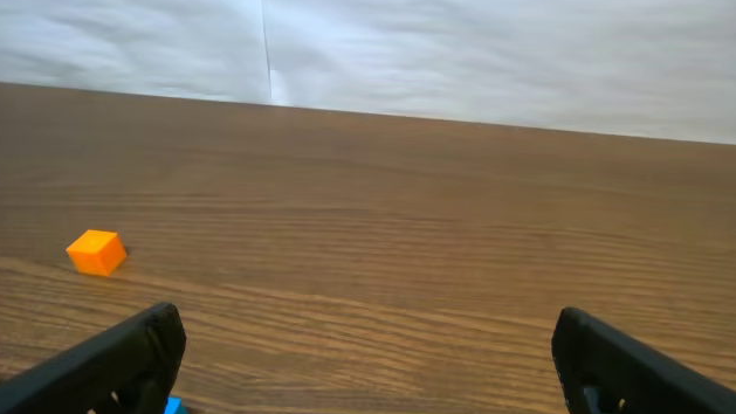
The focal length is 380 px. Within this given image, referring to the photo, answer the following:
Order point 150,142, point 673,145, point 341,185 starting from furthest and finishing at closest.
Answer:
point 673,145, point 150,142, point 341,185

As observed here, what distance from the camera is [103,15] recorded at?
58.4cm

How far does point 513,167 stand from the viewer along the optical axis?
492 mm

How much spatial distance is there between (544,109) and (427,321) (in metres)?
0.435

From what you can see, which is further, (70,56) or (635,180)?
(70,56)

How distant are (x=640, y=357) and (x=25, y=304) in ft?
1.257

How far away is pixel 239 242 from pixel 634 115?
0.584 meters

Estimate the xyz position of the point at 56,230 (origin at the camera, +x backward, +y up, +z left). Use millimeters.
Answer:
(-361, -23, 297)

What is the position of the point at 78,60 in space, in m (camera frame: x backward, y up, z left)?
(-0.633, 0.244, 0.481)

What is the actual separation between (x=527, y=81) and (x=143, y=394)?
598mm

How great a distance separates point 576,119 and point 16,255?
2.283ft

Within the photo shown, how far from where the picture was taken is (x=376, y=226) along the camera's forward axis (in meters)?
0.384

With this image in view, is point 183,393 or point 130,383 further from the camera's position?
point 183,393

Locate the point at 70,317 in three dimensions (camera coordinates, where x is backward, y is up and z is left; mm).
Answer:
(-279, -82, 219)

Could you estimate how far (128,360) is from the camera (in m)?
0.077

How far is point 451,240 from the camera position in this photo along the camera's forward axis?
0.371 metres

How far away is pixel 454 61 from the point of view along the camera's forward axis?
1.829 feet

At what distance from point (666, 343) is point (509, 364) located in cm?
12.5

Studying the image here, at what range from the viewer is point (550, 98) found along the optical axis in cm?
57.1

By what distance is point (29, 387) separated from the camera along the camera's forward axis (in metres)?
0.062

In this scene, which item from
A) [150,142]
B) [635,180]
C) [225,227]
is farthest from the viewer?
[150,142]

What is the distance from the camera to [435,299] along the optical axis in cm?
30.8

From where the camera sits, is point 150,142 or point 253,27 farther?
point 253,27
